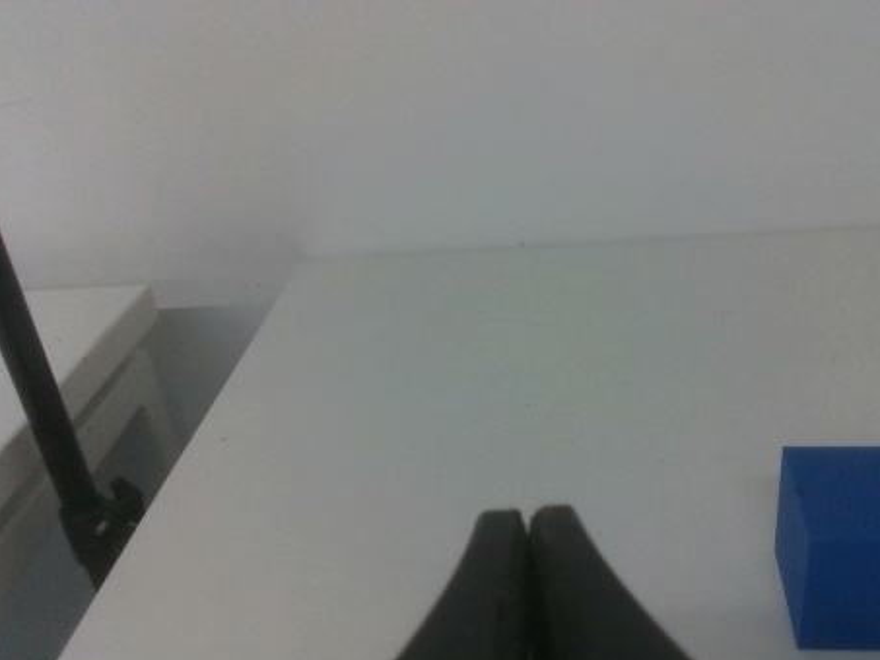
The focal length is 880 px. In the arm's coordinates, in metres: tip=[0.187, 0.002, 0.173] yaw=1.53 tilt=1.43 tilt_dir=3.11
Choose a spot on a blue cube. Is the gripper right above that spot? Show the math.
Blue cube: at (873, 544)
Going straight down, the gripper lands: below the picture
Offset right in the picture ≈ 0.105 m
Offset up in the picture ≈ 0.125 m
Picture right, in the arm's axes = (cos(yaw), sin(yaw)) = (cos(1.53), sin(1.53)) = (0.041, 0.999)
Picture up, in the arm's axes = (-sin(yaw), cos(yaw)) = (-0.999, 0.041)
Move = offset right × picture right + offset up × picture up = 0.105 × (0.041, 0.999) + 0.125 × (-0.999, 0.041) = (-0.121, 0.110) m
New position = tip + move = (0.187, 0.002) + (-0.121, 0.110) = (0.066, 0.112) m
Length of the move = √((-0.121)² + 0.110²) = 0.164 m
Lined up (within 0.02 m)? 0.164 ≥ 0.02, so no
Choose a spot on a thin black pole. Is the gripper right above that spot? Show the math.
Thin black pole: at (4, 313)
Going straight down, the gripper lands: below the picture
Offset right in the picture ≈ -0.242 m
Offset up in the picture ≈ 0.277 m
Picture right, in the arm's axes = (cos(yaw), sin(yaw)) = (cos(1.53), sin(1.53)) = (0.041, 0.999)
Picture up, in the arm's axes = (-sin(yaw), cos(yaw)) = (-0.999, 0.041)
Move = offset right × picture right + offset up × picture up = -0.242 × (0.041, 0.999) + 0.277 × (-0.999, 0.041) = (-0.287, -0.230) m
New position = tip + move = (0.187, 0.002) + (-0.287, -0.230) = (-0.100, -0.228) m
Length of the move = √((-0.287)² + (-0.230)²) = 0.368 m
Lined up (within 0.02 m)? 0.368 ≥ 0.02, so no
